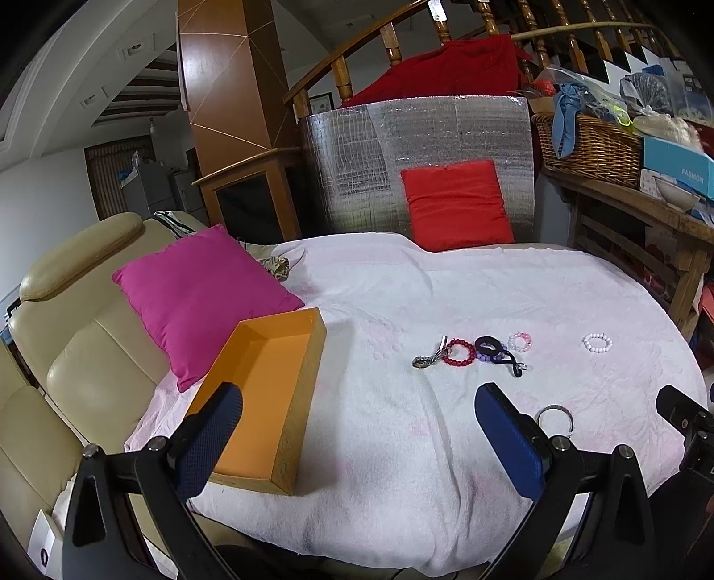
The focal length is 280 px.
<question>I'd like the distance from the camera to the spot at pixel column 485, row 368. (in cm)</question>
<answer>40.2</answer>
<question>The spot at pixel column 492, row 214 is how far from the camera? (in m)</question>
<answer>0.916</answer>
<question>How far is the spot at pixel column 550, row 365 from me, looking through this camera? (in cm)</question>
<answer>36.3</answer>
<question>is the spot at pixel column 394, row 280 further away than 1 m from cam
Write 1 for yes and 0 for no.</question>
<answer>0</answer>
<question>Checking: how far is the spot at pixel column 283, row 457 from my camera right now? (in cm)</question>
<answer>29.7</answer>
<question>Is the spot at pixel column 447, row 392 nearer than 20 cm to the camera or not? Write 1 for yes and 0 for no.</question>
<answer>0</answer>
